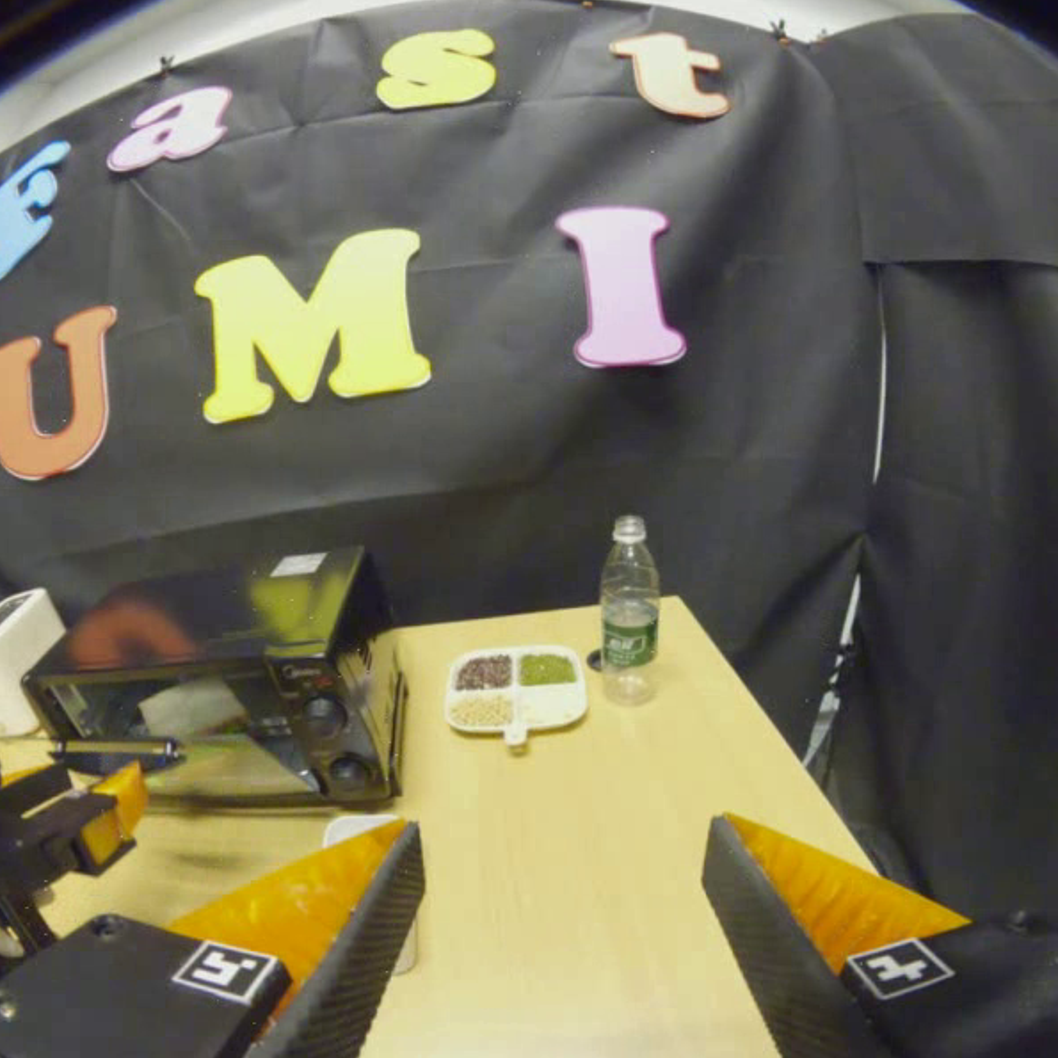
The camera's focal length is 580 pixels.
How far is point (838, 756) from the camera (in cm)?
105.0
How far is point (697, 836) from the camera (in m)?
0.439
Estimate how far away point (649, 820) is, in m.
0.463
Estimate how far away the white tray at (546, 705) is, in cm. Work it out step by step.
Physical size ≈ 15.9 cm
Edges: (443, 696), (585, 696)
Size in the image = 585 - 443 = 142 px
Depth = focal length × physical size / size in the image = 580 × 15.9 / 142 = 64.9 cm
